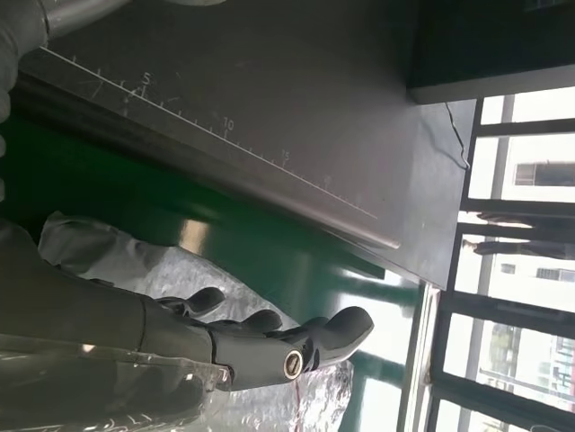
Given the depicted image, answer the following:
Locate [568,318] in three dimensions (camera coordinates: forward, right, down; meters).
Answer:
(2.228, 1.577, 0.575)

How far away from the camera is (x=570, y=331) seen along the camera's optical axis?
2.201 meters

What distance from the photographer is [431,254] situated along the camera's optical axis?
527 mm

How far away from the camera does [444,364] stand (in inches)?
99.40

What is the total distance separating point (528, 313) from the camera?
91.67 inches

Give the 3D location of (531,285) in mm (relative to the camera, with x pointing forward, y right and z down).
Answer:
(2467, 1520, 436)

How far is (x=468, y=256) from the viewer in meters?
2.745

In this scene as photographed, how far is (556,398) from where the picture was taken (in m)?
2.214

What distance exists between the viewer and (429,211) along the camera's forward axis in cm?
50.3

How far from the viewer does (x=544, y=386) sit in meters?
2.259

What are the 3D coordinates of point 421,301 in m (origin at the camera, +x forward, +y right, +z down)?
(0.656, 0.224, 0.144)

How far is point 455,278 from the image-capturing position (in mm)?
2678
